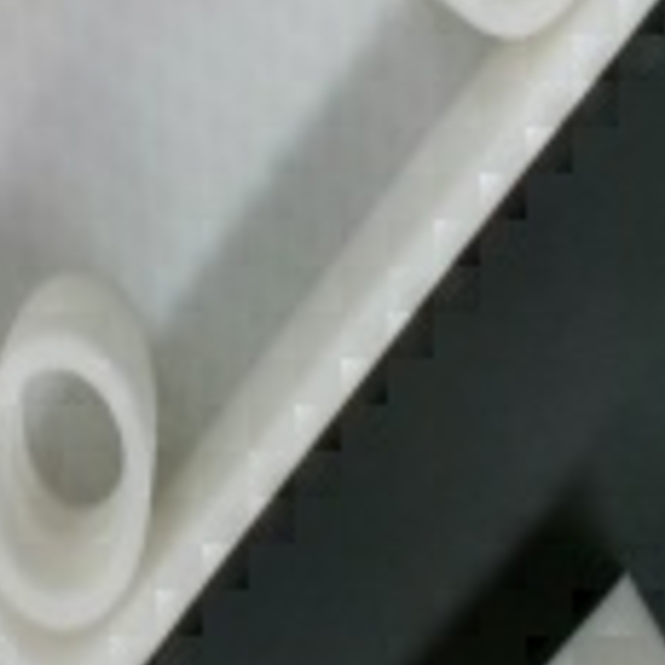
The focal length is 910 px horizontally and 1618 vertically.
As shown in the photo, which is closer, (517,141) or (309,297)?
(517,141)

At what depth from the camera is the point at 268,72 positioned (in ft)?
0.595

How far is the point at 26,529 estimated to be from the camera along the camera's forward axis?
0.568 ft

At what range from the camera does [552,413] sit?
0.203 metres

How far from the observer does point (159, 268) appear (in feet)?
0.607

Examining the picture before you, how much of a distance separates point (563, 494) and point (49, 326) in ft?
0.372

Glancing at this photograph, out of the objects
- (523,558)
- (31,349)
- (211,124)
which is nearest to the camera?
(31,349)

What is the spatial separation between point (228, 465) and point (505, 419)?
2.57 inches

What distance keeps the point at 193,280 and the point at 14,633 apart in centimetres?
5.3

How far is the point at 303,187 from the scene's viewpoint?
0.186 metres

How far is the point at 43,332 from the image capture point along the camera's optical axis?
161mm

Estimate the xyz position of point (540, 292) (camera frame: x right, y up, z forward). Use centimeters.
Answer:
(4.4, 0.5, 19.9)

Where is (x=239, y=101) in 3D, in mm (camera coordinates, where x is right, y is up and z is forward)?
(-18, 26, 181)

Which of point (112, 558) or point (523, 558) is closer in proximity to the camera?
point (112, 558)

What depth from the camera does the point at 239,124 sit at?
0.182m

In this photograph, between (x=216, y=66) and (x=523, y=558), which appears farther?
(x=523, y=558)

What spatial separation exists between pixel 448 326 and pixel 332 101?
3.8 cm

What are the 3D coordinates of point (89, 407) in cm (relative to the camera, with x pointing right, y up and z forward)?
(-5.1, -0.9, 18.8)

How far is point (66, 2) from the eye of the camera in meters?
0.174

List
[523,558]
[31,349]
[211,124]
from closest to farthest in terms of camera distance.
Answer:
[31,349]
[211,124]
[523,558]

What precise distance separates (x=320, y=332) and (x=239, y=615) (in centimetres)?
4.9

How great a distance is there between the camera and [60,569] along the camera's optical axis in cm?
17.0

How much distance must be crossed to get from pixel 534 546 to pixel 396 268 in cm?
6.5
